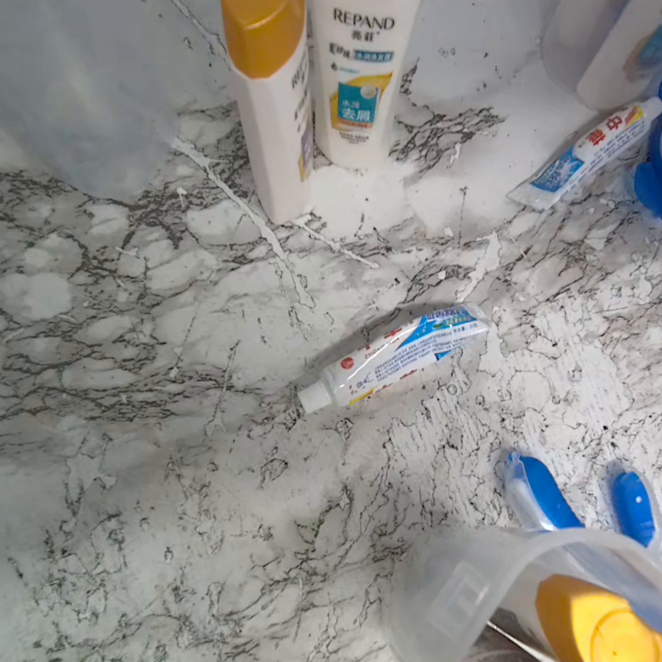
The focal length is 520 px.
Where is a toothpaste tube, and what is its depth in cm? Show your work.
Pixel: (437, 334)
Endpoints: (301, 402), (480, 312)
Span in pixels = √((480 - 301)² + (402 - 312)²) = 200 px
True span ≈ 9.6 cm
Distance = focal length · true span / span in pixels = 520 · 9.6 / 200 = 25.0 cm
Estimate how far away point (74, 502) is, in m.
0.224
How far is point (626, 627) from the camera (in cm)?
13.9
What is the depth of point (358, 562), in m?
0.242
